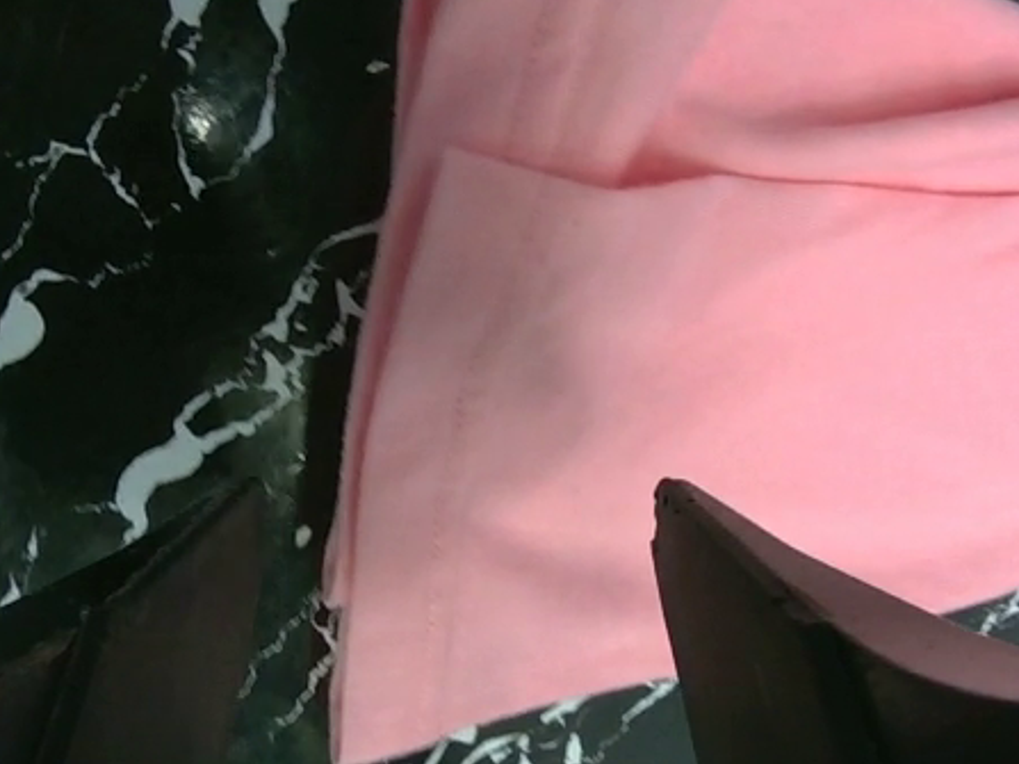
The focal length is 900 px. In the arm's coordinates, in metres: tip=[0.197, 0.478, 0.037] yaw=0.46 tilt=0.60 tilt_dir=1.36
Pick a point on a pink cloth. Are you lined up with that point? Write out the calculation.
Pink cloth: pixel (769, 217)
Where the gripper would land if it went straight down: (427, 471)
Error right in the picture ≈ 0.071 m
Error up in the picture ≈ 0.038 m
Picture right, in the arm's axes = (cos(yaw), sin(yaw)) = (cos(0.46), sin(0.46)) = (0.896, 0.444)
Picture up, in the arm's axes = (-sin(yaw), cos(yaw)) = (-0.444, 0.896)
Move = error right · picture right + error up · picture up = 0.071 · (0.896, 0.444) + 0.038 · (-0.444, 0.896) = (0.047, 0.066) m
New position = tip + move = (0.197, 0.478) + (0.047, 0.066) = (0.244, 0.544) m
Length of the move = √(0.047² + 0.066²) = 0.081 m
Lined up (within 0.02 m)? 0.081 ≥ 0.02, so no
